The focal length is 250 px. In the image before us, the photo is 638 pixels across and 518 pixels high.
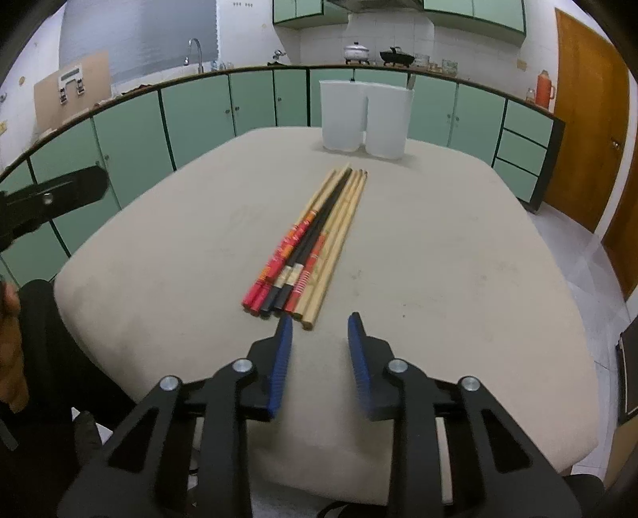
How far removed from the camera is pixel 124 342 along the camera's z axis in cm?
12.4

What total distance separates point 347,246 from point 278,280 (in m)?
0.065

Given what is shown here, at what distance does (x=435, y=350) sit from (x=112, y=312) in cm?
23.6

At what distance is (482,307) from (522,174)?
1808 mm

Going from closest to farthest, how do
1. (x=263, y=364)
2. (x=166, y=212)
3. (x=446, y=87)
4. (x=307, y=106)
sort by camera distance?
(x=263, y=364) < (x=166, y=212) < (x=446, y=87) < (x=307, y=106)

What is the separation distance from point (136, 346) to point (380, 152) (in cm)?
40.4

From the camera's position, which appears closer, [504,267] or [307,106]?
[504,267]

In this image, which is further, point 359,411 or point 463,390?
point 359,411

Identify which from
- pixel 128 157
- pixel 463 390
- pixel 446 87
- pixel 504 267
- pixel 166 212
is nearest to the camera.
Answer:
pixel 463 390

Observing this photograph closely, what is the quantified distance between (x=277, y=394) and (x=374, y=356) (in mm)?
40

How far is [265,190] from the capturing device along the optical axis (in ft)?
0.898

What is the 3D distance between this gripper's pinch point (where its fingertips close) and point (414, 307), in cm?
6.5

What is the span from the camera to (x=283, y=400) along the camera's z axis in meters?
0.109

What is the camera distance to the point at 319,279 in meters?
0.166

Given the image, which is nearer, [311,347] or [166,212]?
[311,347]

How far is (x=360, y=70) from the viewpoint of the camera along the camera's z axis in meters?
1.488

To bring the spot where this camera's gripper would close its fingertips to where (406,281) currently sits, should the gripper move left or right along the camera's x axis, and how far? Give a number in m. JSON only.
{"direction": "right", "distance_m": 0.061}

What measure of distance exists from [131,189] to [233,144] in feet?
3.715

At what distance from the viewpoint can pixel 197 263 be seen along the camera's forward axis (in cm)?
18.3

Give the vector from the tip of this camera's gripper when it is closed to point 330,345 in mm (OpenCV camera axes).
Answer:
(5, 11, 4)

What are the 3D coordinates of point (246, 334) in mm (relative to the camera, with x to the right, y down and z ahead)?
(-44, 44, 138)

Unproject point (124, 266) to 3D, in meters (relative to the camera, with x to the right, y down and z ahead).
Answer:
(-0.189, 0.005, 0.180)

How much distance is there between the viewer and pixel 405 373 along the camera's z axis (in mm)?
75

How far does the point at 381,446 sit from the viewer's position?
90 mm

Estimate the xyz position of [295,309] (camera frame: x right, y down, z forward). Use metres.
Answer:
(-0.015, 0.029, 0.146)

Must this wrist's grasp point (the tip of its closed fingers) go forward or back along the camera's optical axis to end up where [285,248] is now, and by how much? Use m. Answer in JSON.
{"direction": "forward", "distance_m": 0.054}

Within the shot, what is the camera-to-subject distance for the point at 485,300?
6.01 inches
